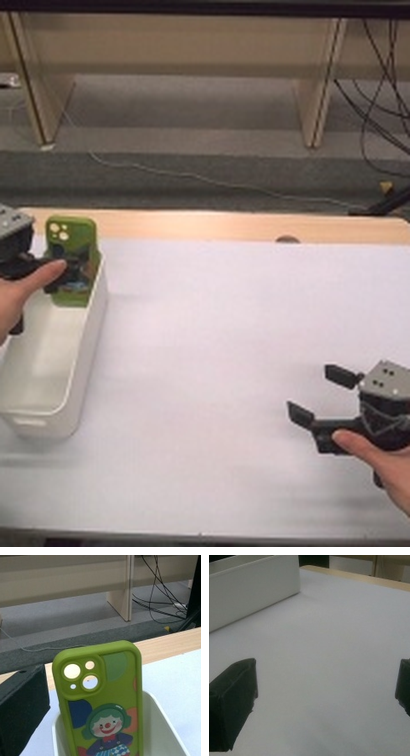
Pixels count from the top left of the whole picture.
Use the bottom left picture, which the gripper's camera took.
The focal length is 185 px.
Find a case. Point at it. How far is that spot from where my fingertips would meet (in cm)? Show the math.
Where the fingertips would meet: pixel (136, 669), depth ≈ 11.4 cm
Case: pixel (132, 683), depth ≈ 17.0 cm
Forward = object depth - fingertip depth = 17.0 - 11.4 = 5.6 cm
Right of the fingertips ≈ 0.1 cm
Down from the fingertips ≈ 1.6 cm
Distance = √(forward² + right² + down²) = √(5.6² + 0.1² + 1.6²) = 5.8 cm
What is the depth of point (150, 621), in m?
1.845
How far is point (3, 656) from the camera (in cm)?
144.0
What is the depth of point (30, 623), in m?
1.838
